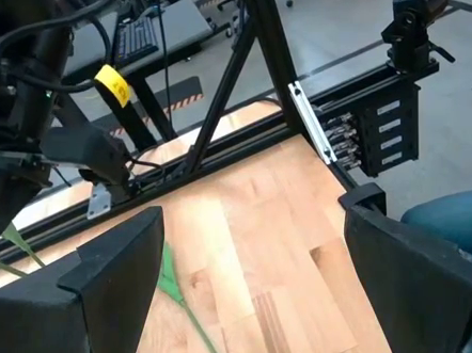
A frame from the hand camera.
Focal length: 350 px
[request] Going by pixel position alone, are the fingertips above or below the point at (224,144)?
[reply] below
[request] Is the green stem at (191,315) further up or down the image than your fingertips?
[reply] down
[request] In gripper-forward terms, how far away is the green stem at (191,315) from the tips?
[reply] 10 in
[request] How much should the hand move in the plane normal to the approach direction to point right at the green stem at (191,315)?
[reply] left by 2 in and down by 11 in
